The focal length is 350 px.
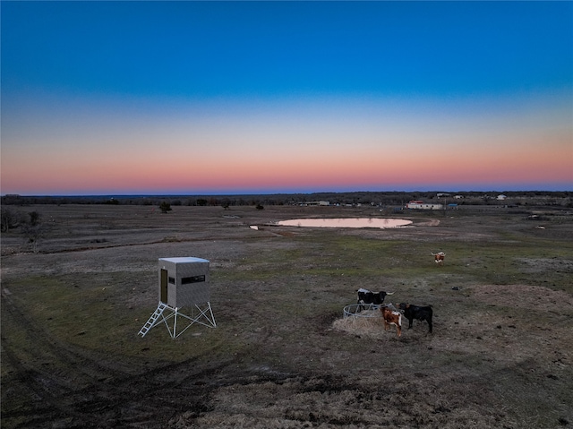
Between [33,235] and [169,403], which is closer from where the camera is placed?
[169,403]

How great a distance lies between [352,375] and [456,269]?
18.3 m

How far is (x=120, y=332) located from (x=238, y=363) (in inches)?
231

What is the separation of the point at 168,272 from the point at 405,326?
994 cm

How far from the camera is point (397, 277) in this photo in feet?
74.6

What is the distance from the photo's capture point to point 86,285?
21828 millimetres

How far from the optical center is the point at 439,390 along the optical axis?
9.45m

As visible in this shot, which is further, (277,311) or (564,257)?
(564,257)

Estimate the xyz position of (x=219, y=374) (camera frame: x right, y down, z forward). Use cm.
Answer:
(-205, 493, 1065)

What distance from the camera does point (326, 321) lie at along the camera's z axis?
14930mm

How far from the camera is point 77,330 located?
14453mm

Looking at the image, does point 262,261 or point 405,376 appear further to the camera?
point 262,261

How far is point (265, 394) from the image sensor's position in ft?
31.0

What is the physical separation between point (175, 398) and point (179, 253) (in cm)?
2459

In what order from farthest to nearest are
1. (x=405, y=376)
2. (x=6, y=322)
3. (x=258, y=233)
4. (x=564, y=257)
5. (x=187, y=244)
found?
(x=258, y=233) > (x=187, y=244) > (x=564, y=257) > (x=6, y=322) > (x=405, y=376)

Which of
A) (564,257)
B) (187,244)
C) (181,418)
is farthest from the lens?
(187,244)

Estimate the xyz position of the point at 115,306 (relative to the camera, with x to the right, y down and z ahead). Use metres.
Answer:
(-8.64, 4.67, 17.53)

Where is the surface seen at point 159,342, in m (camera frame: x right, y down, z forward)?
(-4.81, 4.86, 13.13)

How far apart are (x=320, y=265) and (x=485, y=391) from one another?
18.1 meters

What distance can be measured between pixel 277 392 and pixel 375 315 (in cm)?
645

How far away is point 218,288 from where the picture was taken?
68.5ft

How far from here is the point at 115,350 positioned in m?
12.4

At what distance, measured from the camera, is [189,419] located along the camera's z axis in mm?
8445
